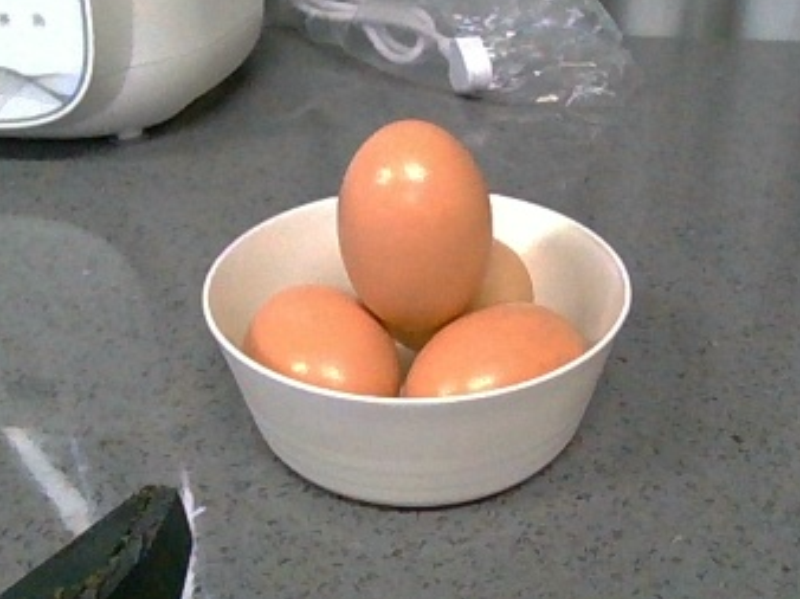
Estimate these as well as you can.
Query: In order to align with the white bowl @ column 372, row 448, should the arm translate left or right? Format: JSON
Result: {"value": "left"}
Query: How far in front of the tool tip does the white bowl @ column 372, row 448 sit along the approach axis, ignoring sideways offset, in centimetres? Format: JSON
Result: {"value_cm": 10.6}
